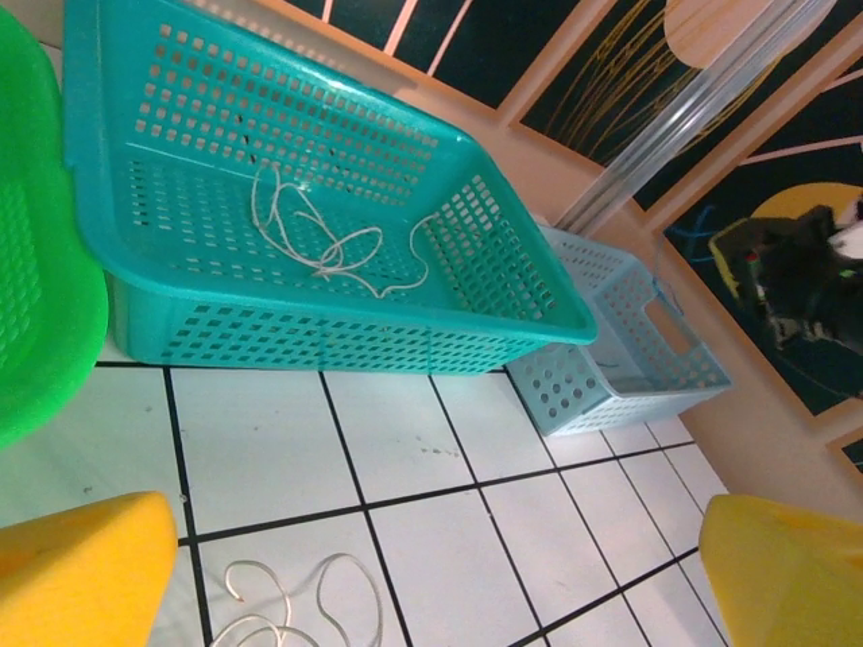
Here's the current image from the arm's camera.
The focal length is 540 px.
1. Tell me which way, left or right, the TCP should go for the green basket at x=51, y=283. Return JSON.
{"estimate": "left"}
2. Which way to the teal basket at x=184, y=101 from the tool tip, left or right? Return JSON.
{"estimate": "left"}
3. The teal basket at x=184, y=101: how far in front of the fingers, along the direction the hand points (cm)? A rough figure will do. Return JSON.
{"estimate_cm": 35}
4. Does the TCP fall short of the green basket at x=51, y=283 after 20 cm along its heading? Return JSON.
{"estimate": false}
